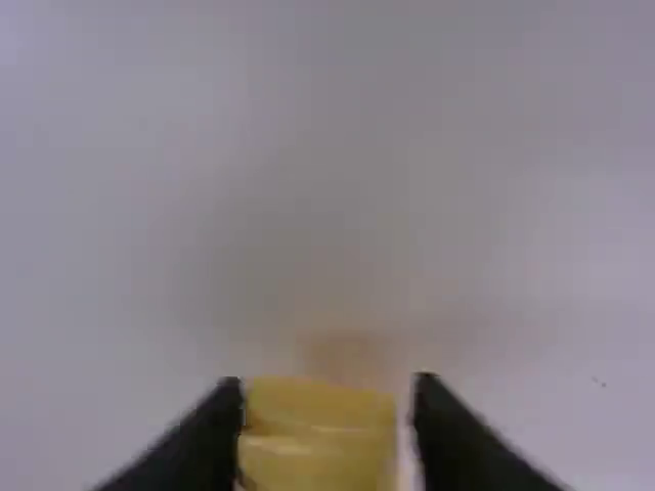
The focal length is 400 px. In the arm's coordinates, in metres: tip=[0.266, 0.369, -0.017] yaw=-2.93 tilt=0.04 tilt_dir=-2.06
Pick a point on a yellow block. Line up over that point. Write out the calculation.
Yellow block: pixel (319, 441)
Going straight down, the gripper lands at: (329, 349)
Offset right in the picture ~ -0.003 m
Offset up in the picture ~ -0.010 m
Picture right, in the arm's axes = (cos(yaw), sin(yaw)) = (cos(-2.93), sin(-2.93)) = (-0.978, -0.210)
Picture up, in the arm's axes = (-sin(yaw), cos(yaw)) = (0.210, -0.978)
Move = offset right * picture right + offset up * picture up = -0.003 * (-0.978, -0.210) + (-0.010) * (0.210, -0.978) = (0.001, 0.010) m
Goal = tip + move = (0.266, 0.369) + (0.001, 0.010) = (0.267, 0.379) m
Distance to move = sqrt(0.001**2 + 0.010**2) = 0.010 m
Lined up already (within 0.02 m)? 0.010 < 0.02, so yes
